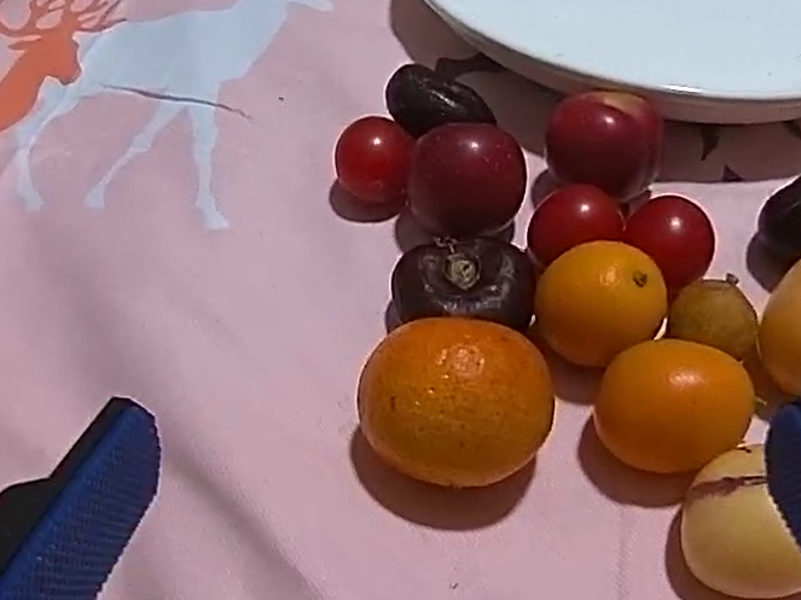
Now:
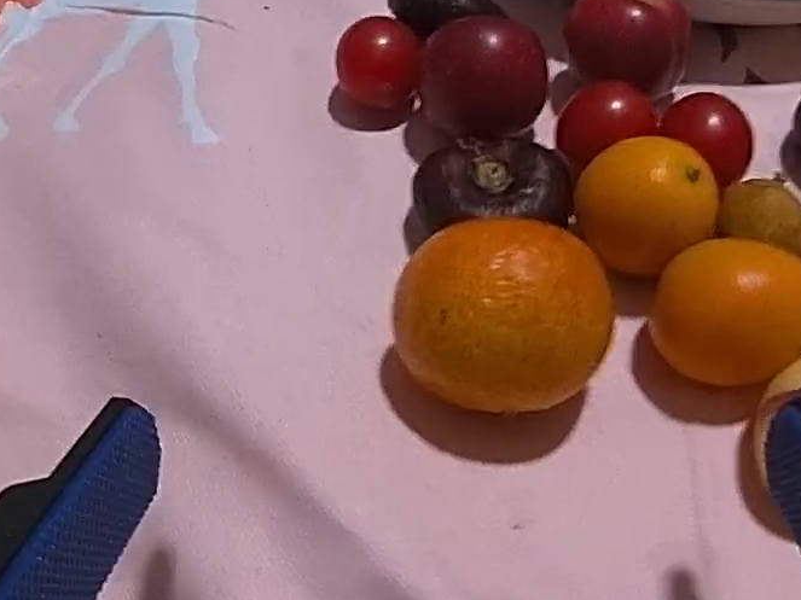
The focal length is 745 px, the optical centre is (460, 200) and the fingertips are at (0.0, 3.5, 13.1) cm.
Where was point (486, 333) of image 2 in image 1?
[428, 419]
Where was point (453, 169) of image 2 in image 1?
[428, 265]
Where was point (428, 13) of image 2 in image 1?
[419, 117]
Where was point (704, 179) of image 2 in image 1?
[653, 283]
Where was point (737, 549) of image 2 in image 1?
out of view
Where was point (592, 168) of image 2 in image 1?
[551, 269]
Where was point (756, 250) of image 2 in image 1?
[695, 351]
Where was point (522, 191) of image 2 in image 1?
[487, 288]
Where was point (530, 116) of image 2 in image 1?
[508, 213]
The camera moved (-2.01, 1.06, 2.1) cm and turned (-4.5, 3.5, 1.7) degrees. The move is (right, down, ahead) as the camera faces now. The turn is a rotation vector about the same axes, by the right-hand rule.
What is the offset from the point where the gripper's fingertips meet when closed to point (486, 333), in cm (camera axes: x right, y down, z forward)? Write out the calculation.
Same point in image 1: (428, 419)
Lens distortion: small
With the camera's turn undone = (428, 419) rotated by (4.5, -3.5, -1.7) degrees = (389, 359)
Parallax in x = 389 - 486 = -97 px
Pixels from centre = 389 - 460 = -71 px
Depth = (focal length · move right - pixels from centre · move ahead) / parallax = (745 · (-2.01) - (-71) · 2.1) / (-97) = (-1497.45 - (-149.1)) / (-97) = -1348.35 / (-97) = 13.9 cm
Right of the camera = (x - centre x) · depth / focal length = (486 - 460) · 13.9 / 745 = 0.5 cm
Down from the camera = (y - centre y) · depth / focal length = (333 - 200) · 13.9 / 745 = 2.5 cm
Offset = (right, down, depth) - fingertips = (0.5, 2.5, 13.9) - (0.0, 3.5, 13.1) = (0.5, -1.0, 0.8) cm
Between the fingers? maybe
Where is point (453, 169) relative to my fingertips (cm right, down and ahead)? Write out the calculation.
Same point in image 1: (428, 265)
Lens distortion: small
With the camera's turn undone = (428, 265) rotated by (4.5, -3.5, -1.7) degrees = (384, 208)
Parallax in x = 384 - 453 = -69 px
Pixels from centre = 384 - 460 = -76 px
Depth = (focal length · move right - pixels from centre · move ahead) / parallax = (745 · (-2.01) - (-76) · 2.1) / (-69) = (-1497.45 - (-159.6)) / (-69) = -1337.85 / (-69) = 19.4 cm
Right of the camera = (x - centre x) · depth / focal length = (453 - 460) · 19.4 / 745 = -0.2 cm
Down from the camera = (y - centre y) · depth / focal length = (169 - 200) · 19.4 / 745 = -0.8 cm
Offset = (right, down, depth) - fingertips = (-0.2, -0.8, 19.4) - (0.0, 3.5, 13.1) = (-0.2, -4.3, 6.3) cm
Between the fingers? no
